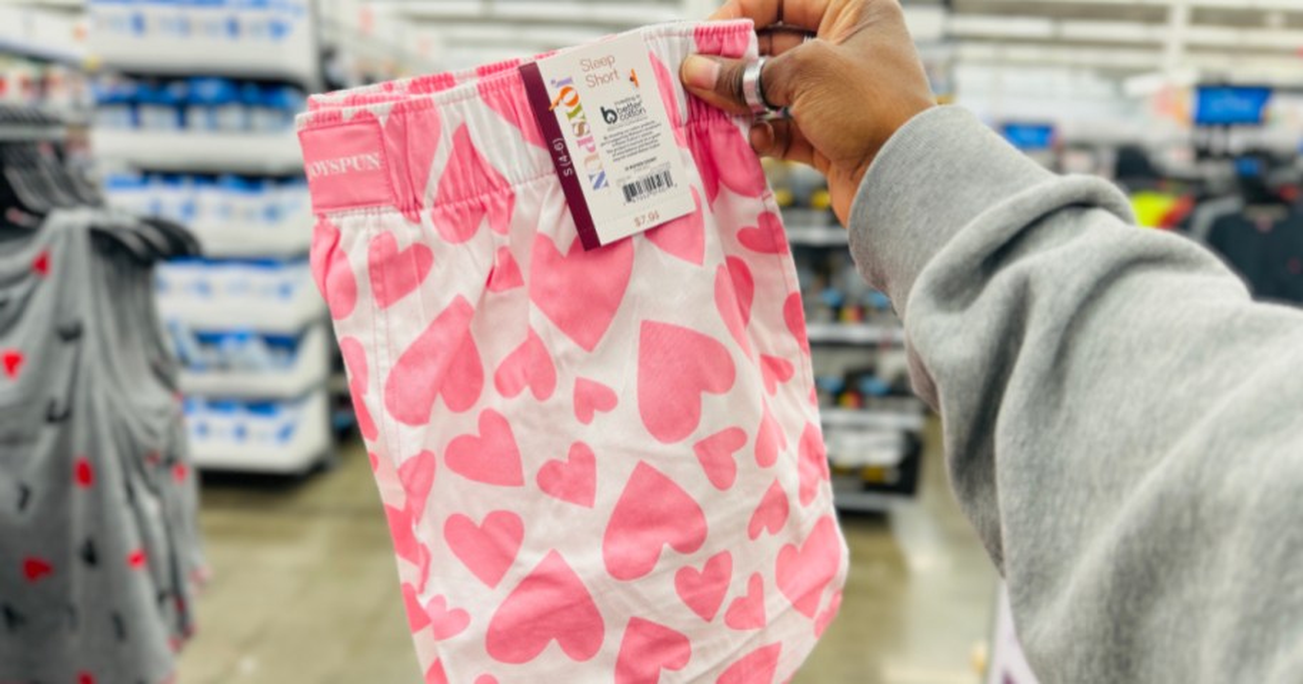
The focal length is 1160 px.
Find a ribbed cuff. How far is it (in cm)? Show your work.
Pixel: (930, 194)
Opposite edges: (857, 266), (992, 132)
Size in pixels = sqrt((992 - 857)^2 + (266 - 132)^2) = 190 px
True size ≈ 10.6 cm
Distance from the camera = focal length * true size / size in pixels = 1160 * 10.6 / 190 = 64.7 cm
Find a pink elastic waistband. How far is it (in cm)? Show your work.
Pixel: (469, 127)
Opposite edges: (306, 170), (756, 50)
Size in pixels = sqrt((756 - 306)^2 + (170 - 50)^2) = 466 px
True size ≈ 28.8 cm
Distance from the camera = focal length * true size / size in pixels = 1160 * 28.8 / 466 = 71.7 cm
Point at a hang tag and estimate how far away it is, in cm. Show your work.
Pixel: (609, 137)
Opposite edges: (577, 49), (640, 232)
Size in pixels = sqrt((640 - 577)^2 + (232 - 49)^2) = 194 px
True size ≈ 12.1 cm
Distance from the camera = focal length * true size / size in pixels = 1160 * 12.1 / 194 = 72.4 cm
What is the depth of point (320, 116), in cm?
71.2
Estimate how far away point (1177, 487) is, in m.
0.49
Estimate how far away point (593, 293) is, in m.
0.72
